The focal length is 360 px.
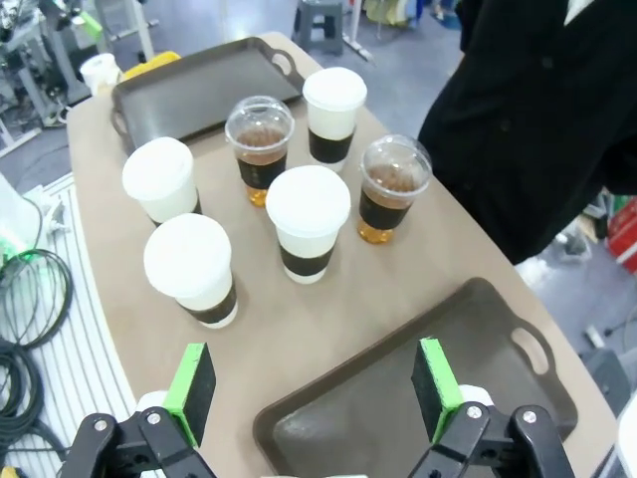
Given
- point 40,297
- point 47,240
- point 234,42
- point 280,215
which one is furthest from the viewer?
point 234,42

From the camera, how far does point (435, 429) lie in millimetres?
98

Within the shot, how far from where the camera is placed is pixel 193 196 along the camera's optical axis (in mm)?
436

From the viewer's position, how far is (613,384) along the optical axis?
3.044 ft

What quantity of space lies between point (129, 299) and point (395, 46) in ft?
9.04

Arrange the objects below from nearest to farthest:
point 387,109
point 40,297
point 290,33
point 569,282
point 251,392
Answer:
point 251,392
point 40,297
point 569,282
point 387,109
point 290,33

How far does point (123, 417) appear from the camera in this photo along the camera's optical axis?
20.02 inches

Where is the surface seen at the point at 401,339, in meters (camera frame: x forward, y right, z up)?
(0.460, 0.109, -0.120)

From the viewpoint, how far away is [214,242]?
341 millimetres

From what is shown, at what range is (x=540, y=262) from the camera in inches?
66.44

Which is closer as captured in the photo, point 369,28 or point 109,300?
point 109,300

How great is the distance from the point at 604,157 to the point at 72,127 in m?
1.02

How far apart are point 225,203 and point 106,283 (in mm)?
231

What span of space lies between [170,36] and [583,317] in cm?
355.6

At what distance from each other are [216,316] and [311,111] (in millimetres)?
312

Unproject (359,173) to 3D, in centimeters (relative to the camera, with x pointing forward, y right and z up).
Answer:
(61.4, 7.0, 13.0)

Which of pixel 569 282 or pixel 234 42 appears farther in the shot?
pixel 569 282

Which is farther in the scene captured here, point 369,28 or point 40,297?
point 369,28

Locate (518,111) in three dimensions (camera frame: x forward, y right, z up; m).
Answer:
(0.443, 0.290, 0.200)

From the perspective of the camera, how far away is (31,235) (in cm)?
64.0

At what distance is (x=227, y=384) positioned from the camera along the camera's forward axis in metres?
0.43

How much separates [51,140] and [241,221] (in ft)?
7.15

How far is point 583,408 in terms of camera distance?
1.375 ft
